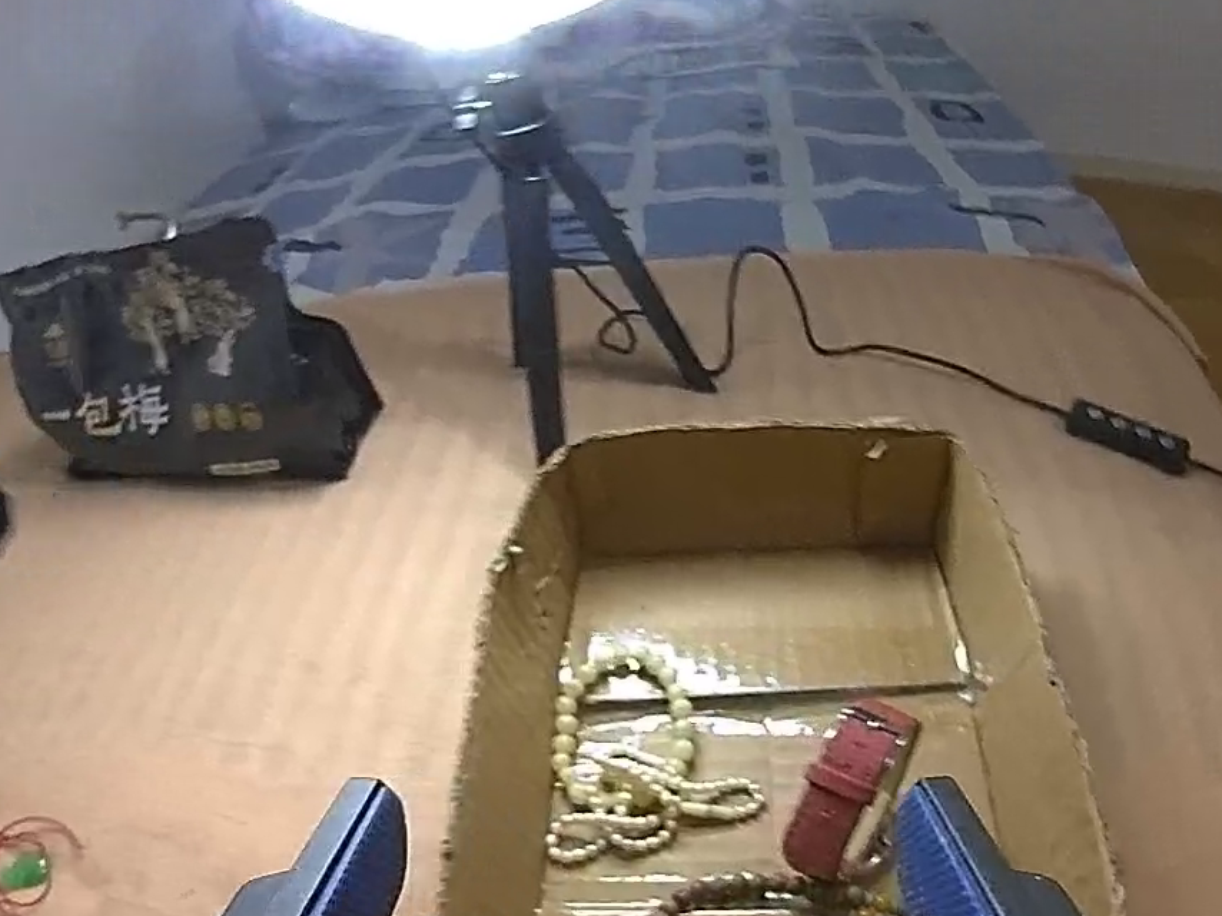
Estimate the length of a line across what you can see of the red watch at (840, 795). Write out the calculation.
Physical size ≈ 5.6 cm
Opposite edges: (797, 873), (891, 706)
Size in pixels = √((891 − 797)² + (873 − 706)²) = 192 px
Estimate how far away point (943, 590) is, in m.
0.344
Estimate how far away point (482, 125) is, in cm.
36.4
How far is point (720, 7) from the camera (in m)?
0.954
